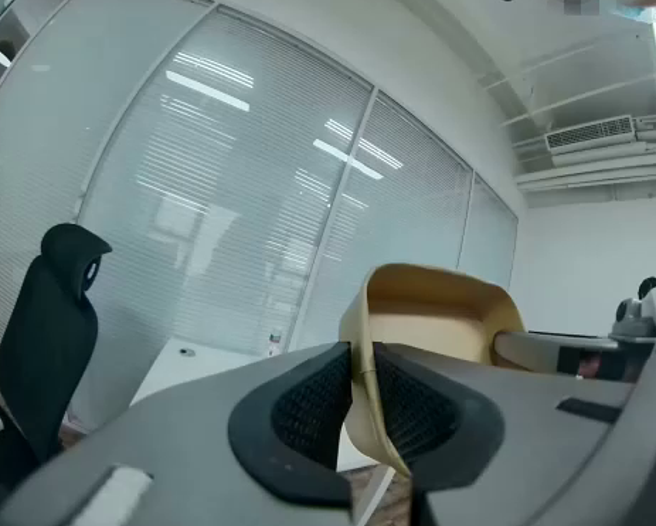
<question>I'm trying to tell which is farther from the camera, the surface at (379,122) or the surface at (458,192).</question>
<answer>The surface at (458,192).</answer>
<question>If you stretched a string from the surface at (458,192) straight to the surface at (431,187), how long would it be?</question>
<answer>Approximately 0.3 m.</answer>
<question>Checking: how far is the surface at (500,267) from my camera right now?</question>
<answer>Approximately 1.7 m.</answer>
